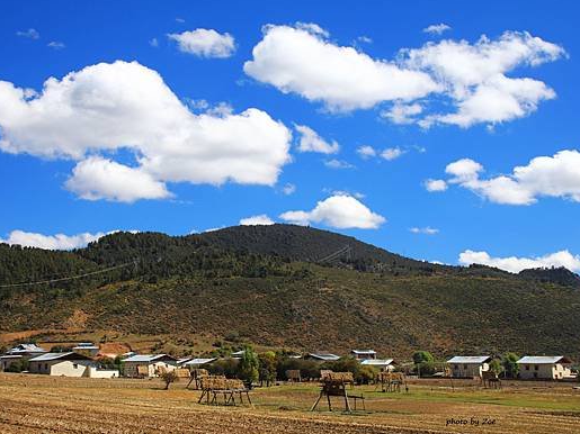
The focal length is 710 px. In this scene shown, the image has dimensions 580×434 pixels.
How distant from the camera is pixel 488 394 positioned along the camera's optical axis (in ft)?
183

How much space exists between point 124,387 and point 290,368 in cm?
2787

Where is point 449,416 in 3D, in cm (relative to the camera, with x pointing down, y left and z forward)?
(927, -740, 3295)

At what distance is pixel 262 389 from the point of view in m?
60.5

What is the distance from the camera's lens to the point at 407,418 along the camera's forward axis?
103 feet

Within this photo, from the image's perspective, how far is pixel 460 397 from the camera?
50.2 m

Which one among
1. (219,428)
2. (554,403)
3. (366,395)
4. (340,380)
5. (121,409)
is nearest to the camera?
(219,428)

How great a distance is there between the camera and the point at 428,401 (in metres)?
44.4

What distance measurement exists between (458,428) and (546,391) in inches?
1497

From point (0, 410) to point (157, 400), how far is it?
12.7 metres

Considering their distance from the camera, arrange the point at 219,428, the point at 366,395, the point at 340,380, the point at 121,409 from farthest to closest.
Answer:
1. the point at 366,395
2. the point at 340,380
3. the point at 121,409
4. the point at 219,428

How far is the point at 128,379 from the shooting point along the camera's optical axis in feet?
250

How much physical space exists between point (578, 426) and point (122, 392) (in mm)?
28364

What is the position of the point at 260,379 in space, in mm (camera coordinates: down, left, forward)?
(16323, 2938, 71009)

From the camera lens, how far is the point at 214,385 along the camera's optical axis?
4102 centimetres

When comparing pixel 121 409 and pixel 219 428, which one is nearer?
pixel 219 428

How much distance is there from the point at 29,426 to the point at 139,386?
1474 inches

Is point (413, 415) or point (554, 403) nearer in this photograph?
point (413, 415)

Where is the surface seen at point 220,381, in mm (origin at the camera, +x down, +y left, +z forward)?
(9613, 4066, 41214)

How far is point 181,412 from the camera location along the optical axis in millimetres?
31157

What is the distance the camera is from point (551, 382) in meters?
77.6

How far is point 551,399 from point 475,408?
523 inches

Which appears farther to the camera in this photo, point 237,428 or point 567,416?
point 567,416
